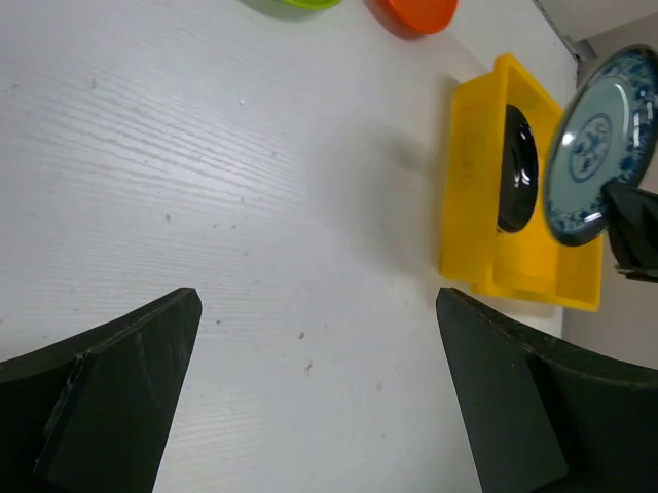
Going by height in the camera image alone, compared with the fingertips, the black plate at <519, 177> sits higher.
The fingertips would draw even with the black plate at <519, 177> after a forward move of 284 millimetres.
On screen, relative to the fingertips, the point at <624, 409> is lower.
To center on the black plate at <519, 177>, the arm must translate right.
